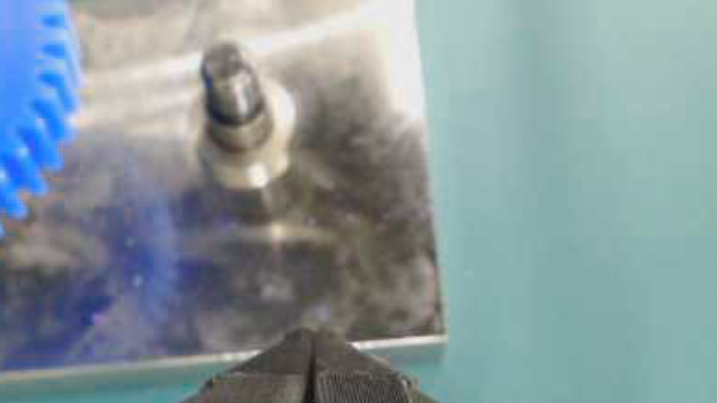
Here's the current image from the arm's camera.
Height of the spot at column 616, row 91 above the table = 0.0 cm
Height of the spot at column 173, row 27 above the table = 2.4 cm
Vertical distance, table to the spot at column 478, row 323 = 0.0 cm
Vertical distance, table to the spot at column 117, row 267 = 2.5 cm
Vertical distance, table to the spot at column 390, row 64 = 2.4 cm
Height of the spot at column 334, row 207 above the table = 2.4 cm
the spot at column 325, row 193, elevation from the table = 2.4 cm
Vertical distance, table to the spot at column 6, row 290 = 2.5 cm
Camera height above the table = 30.5 cm
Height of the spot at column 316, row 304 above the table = 2.4 cm
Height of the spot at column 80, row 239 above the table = 2.5 cm
